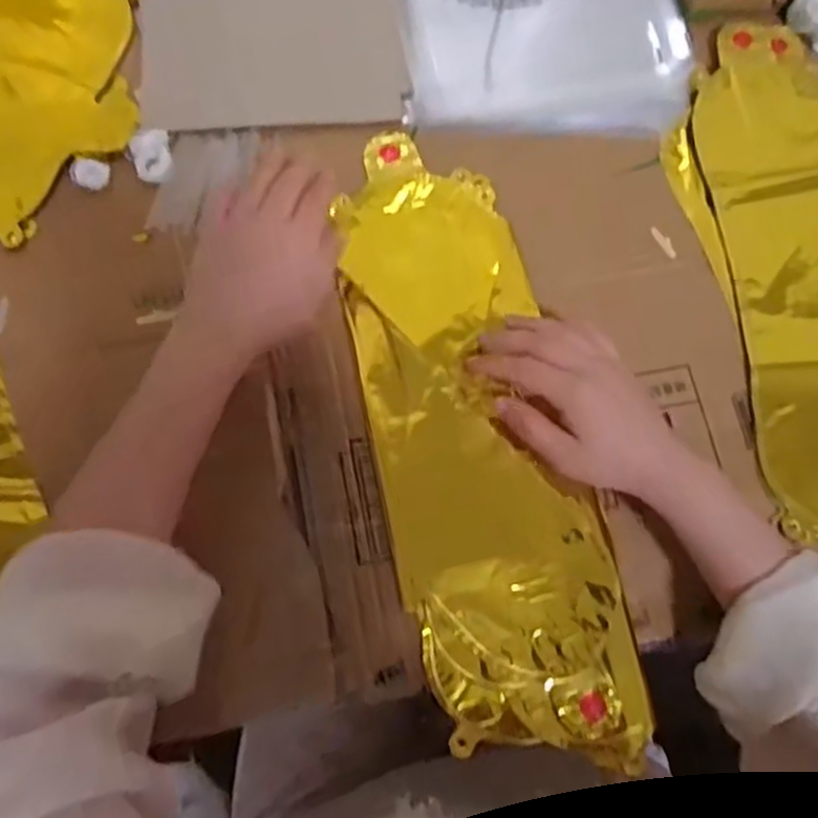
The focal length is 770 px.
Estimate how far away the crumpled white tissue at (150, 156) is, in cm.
55.1
